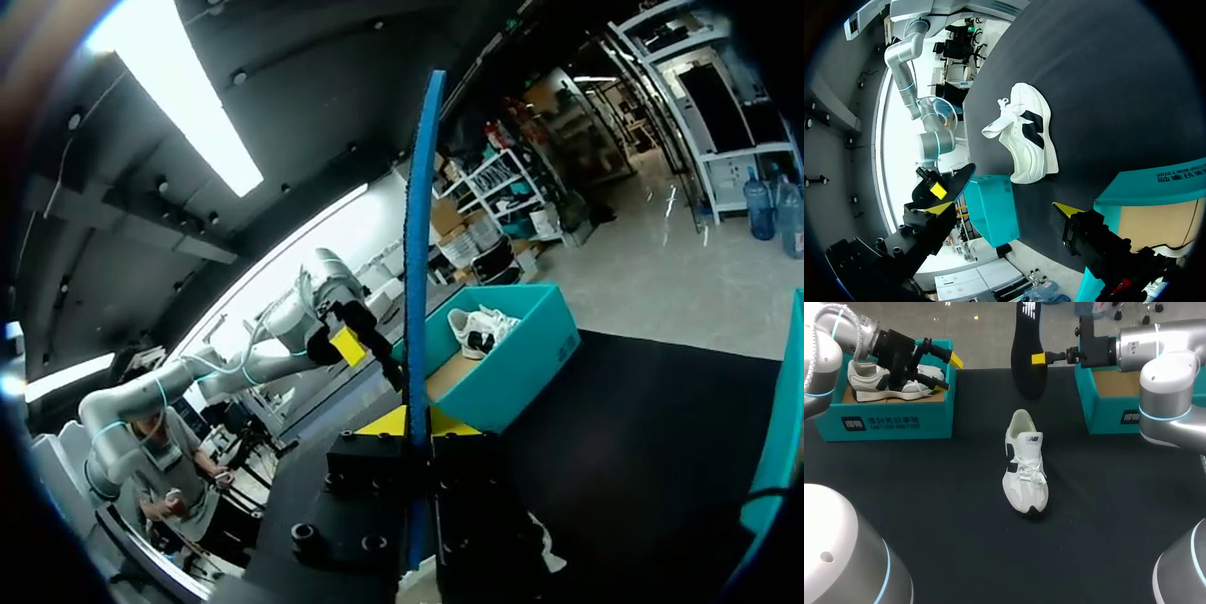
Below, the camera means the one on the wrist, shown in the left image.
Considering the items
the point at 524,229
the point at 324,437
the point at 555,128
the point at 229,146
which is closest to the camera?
the point at 324,437

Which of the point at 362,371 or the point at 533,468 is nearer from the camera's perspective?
the point at 533,468

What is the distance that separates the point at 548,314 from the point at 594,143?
521.8cm

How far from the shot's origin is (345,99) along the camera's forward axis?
2.745 m

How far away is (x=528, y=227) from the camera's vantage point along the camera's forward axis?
339.2cm

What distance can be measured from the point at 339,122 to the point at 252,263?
284.2 cm

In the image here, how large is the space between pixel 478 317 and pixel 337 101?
12.522 ft

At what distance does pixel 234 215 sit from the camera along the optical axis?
3.415 metres

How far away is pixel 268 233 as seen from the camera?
408.3cm

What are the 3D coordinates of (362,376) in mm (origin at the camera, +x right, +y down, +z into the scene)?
(-275, 321, 1223)

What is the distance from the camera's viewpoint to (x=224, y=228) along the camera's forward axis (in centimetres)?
345.2

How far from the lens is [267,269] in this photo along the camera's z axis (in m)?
4.097

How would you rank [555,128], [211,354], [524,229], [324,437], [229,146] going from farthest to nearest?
[555,128] → [524,229] → [229,146] → [324,437] → [211,354]

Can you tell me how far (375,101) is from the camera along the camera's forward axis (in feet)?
10.467

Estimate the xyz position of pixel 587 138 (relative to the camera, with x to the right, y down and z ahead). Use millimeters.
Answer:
(3120, -3201, 3390)

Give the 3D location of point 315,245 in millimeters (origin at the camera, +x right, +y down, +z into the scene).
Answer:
(-1846, -1148, 4302)

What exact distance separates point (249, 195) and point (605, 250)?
4900 millimetres

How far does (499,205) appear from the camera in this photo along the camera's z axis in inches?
141.39

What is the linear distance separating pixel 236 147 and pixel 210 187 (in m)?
1.776

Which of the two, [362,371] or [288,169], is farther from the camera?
[288,169]

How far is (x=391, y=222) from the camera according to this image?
15.153ft

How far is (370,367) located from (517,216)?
3.286 m
